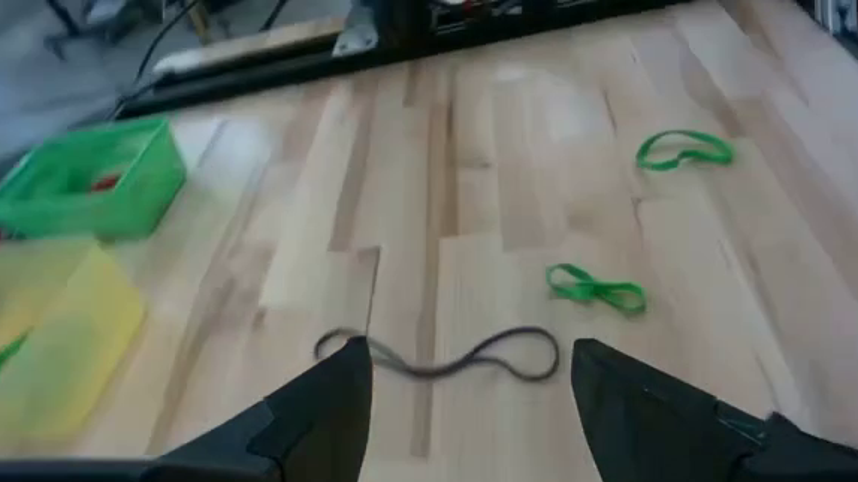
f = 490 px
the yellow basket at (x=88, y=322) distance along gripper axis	7.3 inches
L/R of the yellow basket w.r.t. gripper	left
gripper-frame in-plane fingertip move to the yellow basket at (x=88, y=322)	9.2 inches left, 3.2 inches down
